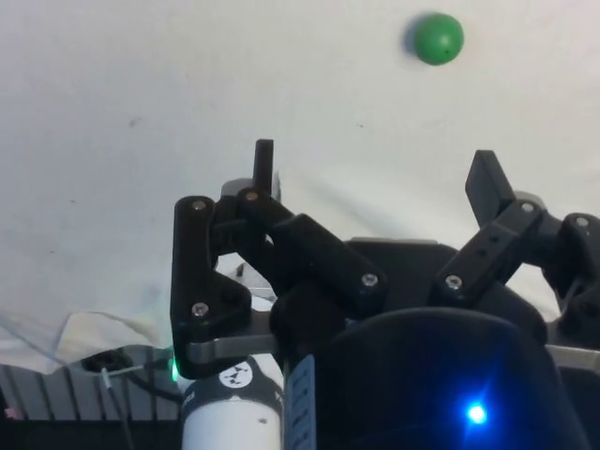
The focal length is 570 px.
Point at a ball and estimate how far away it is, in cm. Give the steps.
Position in the image: (438, 38)
Opposite edges: (413, 38), (463, 38)
Size in the image = 463 - 413 = 50 px
True size ≈ 4.2 cm
Distance from the camera = focal length * true size / size in the image = 570 * 4.2 / 50 = 47.9 cm
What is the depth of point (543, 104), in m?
0.579
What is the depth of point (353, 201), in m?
0.649
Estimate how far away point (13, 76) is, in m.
0.527
